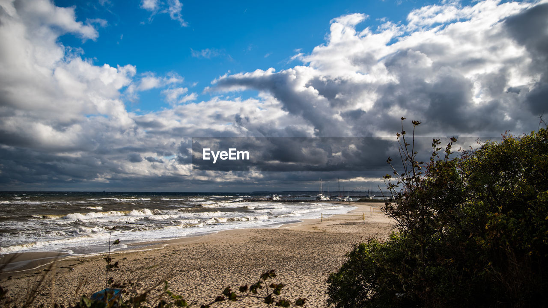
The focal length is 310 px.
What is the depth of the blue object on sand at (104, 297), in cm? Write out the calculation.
Edge pixels: (89, 298), (121, 298)
Real span ≈ 27.1 cm
Span in the image = 121 − 89 = 32 px
Depth = focal length × real span / span in the image = 310 × 27.1 / 32 = 262.5 cm
